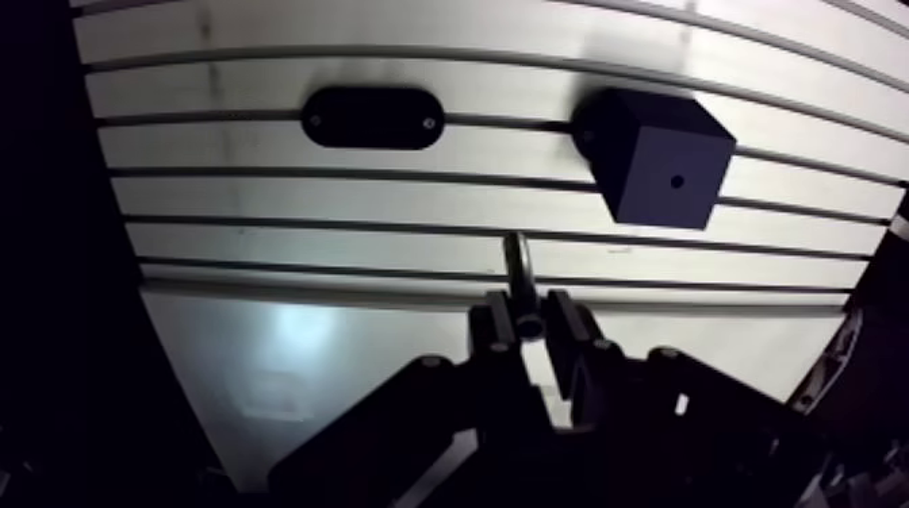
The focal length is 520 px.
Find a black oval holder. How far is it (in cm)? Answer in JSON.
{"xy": [371, 119], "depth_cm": 35.0}
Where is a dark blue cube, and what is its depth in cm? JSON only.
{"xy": [662, 160], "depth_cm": 30.8}
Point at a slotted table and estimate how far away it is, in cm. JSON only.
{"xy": [405, 203], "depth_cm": 41.7}
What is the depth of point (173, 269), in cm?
46.8
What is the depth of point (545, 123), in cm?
37.9
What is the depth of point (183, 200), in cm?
41.6
